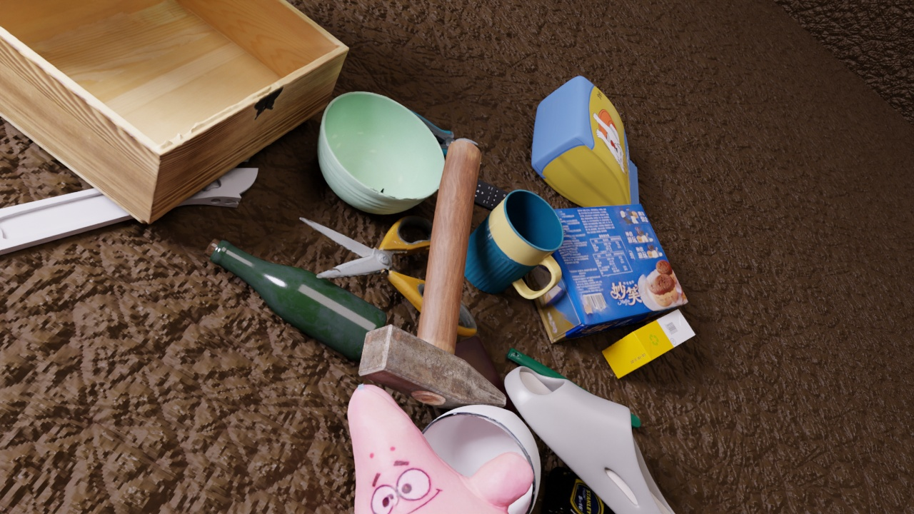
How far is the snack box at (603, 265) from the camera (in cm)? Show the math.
Edges: (536, 300), (687, 299)
Actual span ≈ 19.7 cm
Span in the image = √((687 - 536)² + (300 - 299)²) = 151 px
Focal length ≈ 660 px
Depth = focal length · actual span / span in the image = 660 · 19.7 / 151 = 86.1 cm
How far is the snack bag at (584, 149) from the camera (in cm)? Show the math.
Edges: (582, 76), (582, 206)
Actual span ≈ 20.0 cm
Span in the image = 206 - 76 = 130 px
Depth = focal length · actual span / span in the image = 660 · 20.0 / 130 = 101.5 cm
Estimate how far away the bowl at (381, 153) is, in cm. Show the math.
Edges: (317, 153), (443, 153)
Actual span ≈ 14.3 cm
Span in the image = 443 - 317 = 126 px
Depth = focal length · actual span / span in the image = 660 · 14.3 / 126 = 74.9 cm
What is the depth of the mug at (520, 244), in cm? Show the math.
Edges: (523, 189), (524, 297)
Actual span ≈ 12.6 cm
Span in the image = √((524 - 523)² + (297 - 189)²) = 108 px
Depth = focal length · actual span / span in the image = 660 · 12.6 / 108 = 77.0 cm
